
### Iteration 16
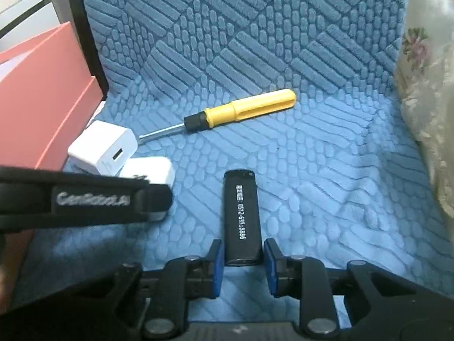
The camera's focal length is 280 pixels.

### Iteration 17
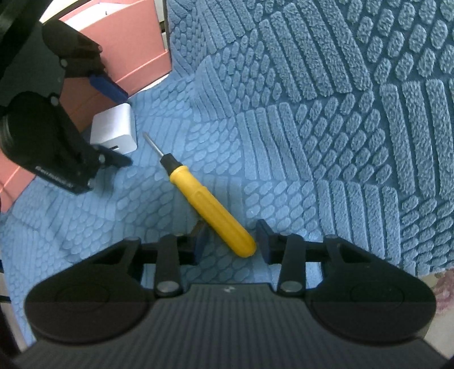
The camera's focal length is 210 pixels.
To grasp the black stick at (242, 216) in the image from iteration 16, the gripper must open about 23 millimeters.
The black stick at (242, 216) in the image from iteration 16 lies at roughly 176 millimeters from the camera.
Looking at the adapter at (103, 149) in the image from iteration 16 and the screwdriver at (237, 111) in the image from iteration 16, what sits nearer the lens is the adapter.
